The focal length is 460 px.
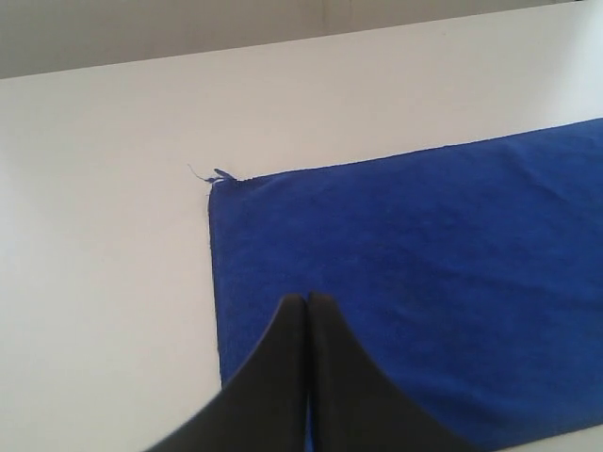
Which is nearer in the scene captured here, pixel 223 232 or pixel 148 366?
pixel 148 366

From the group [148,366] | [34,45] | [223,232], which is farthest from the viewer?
[34,45]

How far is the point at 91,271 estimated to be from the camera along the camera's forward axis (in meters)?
0.402

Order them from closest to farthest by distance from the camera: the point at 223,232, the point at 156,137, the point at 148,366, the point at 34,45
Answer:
the point at 148,366
the point at 223,232
the point at 156,137
the point at 34,45

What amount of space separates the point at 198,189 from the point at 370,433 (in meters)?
0.424

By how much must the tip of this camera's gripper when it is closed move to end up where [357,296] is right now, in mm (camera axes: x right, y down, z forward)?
(45, 42, 256)

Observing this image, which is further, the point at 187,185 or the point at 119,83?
the point at 119,83

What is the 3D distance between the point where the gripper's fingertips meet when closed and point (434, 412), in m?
0.235

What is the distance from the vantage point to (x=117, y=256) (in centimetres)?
41.2

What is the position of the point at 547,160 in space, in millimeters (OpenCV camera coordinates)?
(250, -45, 471)

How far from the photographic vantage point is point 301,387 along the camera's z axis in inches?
3.23

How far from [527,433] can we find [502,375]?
38mm

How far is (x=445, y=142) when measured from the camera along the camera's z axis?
502mm

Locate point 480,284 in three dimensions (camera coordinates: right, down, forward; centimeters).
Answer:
(14.6, 6.4, 37.6)

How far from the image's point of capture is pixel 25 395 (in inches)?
12.92

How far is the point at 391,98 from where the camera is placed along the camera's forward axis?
563 millimetres

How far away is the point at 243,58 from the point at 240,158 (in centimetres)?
21.1

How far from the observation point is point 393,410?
0.069m

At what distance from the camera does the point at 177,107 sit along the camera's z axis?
0.569m

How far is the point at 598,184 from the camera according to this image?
444 millimetres

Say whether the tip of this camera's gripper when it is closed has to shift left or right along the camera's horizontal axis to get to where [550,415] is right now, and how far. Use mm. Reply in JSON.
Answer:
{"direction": "right", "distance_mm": 162}

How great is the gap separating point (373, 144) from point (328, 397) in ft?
1.472

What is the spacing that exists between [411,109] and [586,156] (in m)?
0.185

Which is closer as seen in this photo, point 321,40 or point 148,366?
point 148,366

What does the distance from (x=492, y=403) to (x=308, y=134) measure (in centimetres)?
32.2

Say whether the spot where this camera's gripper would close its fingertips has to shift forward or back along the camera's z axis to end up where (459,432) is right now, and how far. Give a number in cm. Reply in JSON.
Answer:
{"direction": "forward", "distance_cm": 18.2}

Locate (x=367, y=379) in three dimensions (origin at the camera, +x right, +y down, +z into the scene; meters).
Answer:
(0.011, 0.029, 0.078)
